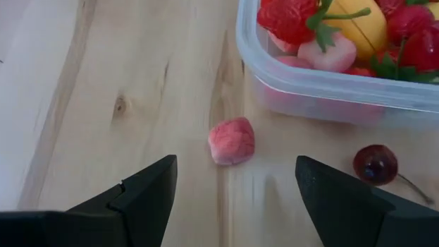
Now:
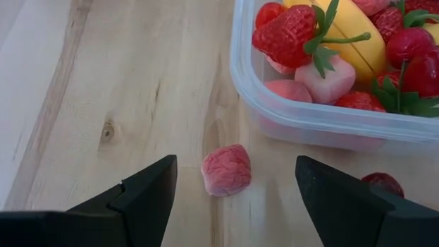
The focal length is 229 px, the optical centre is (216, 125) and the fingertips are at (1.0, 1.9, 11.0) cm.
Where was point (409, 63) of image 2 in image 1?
[408, 39]
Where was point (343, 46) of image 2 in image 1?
[344, 22]
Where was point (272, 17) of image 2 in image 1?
out of view
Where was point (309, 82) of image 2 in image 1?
[311, 58]
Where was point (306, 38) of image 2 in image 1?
[309, 14]
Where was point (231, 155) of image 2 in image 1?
[236, 125]
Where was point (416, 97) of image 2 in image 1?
[413, 71]
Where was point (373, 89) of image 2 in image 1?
[373, 65]
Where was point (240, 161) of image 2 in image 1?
[244, 131]
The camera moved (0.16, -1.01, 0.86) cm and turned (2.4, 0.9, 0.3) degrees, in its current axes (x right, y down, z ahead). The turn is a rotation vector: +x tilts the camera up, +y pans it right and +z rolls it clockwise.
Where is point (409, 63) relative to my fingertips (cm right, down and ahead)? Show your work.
In image 1: (408, 39)
Lens distortion: small, but the point shifts too little to triangulate reliably
Estimated depth ≈ 11.8 cm
Right of the camera ≈ 10.1 cm
Down from the camera ≈ -3.2 cm
From the fingertips = (right, down, depth) − fingertips = (10.1, -3.2, 11.8) − (1.0, 1.9, 11.0) = (9.1, -5.1, 0.8) cm
Would the fingertips close on that exact spot? no
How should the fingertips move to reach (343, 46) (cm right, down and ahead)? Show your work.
In image 1: (344, 22)
Lens distortion: small
With the camera's turn undone = (344, 22) rotated by (-2.4, -0.9, -0.3) degrees = (337, 34)
Shift in y = 34 − 46 = -12 px
Pixels from centre = 34 − 125 = -91 px
Depth = (focal length × move down − pixels from centre × move ahead) / shift = (229 × (-1.01) − (-91) × 0.86) / (-12) = (-231.29 − (-78.26)) / (-12) = -153.03 / (-12) = 12.8 cm
Right of the camera = (x − centre x) × depth / focal length = (343 − 216) × 12.8 / 229 = 7.1 cm
Down from the camera = (y − centre y) × depth / focal length = (46 − 125) × 12.8 / 229 = -4.4 cm
From the fingertips = (right, down, depth) − fingertips = (7.1, -4.4, 12.8) − (1.0, 1.9, 11.0) = (6.1, -6.3, 1.8) cm
Would the fingertips close on that exact spot? no
